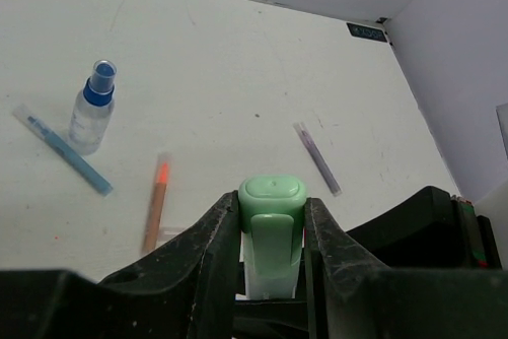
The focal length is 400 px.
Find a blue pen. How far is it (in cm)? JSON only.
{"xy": [38, 127], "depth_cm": 38.8}
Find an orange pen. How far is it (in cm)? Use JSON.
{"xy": [157, 200], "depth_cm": 42.1}
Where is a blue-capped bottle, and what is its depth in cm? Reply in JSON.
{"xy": [94, 102], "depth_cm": 33.7}
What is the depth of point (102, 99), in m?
0.337
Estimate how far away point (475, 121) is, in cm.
76.5
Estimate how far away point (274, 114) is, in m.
0.575
